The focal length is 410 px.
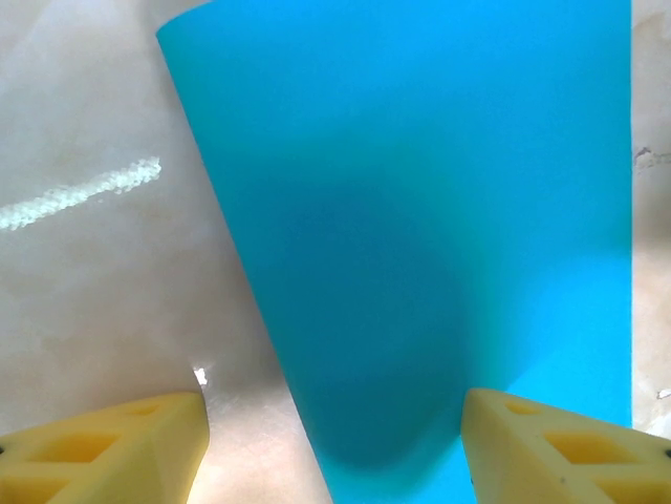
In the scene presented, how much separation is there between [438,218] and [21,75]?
0.251ft

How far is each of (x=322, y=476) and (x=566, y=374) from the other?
69 millimetres

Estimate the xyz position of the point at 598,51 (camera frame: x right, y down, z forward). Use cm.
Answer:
(5.3, -4.0, 8.1)

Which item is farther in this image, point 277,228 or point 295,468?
point 295,468

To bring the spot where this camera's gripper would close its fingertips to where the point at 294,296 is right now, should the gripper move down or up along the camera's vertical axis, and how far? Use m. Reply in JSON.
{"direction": "up", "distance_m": 0.026}

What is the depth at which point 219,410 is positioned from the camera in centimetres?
9.4

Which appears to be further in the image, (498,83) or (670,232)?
(670,232)

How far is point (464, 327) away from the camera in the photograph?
0.301 feet

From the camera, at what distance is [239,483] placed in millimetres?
101

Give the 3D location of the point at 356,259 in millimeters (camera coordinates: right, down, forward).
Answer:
(5, 1, 80)

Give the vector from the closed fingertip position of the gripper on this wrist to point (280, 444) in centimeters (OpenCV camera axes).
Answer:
(-1.3, 1.2, 0.7)

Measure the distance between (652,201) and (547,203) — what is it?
0.037 m

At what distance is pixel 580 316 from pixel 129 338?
0.345ft

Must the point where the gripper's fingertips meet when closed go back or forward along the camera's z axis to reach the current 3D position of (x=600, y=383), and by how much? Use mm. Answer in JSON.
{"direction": "forward", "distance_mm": 19}

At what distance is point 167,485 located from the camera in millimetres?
76

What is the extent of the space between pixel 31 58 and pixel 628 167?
0.397 feet

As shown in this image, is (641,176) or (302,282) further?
(641,176)

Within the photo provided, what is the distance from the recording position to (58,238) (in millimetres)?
75

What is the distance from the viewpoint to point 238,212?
7.3 centimetres

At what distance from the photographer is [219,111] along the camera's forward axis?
2.62 inches

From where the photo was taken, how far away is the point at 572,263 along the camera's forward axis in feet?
0.316

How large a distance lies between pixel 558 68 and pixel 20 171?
0.330 feet

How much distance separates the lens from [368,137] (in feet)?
0.239

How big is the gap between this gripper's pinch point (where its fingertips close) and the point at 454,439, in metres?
0.033

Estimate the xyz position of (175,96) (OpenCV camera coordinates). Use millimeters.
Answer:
(-27, -28, 72)
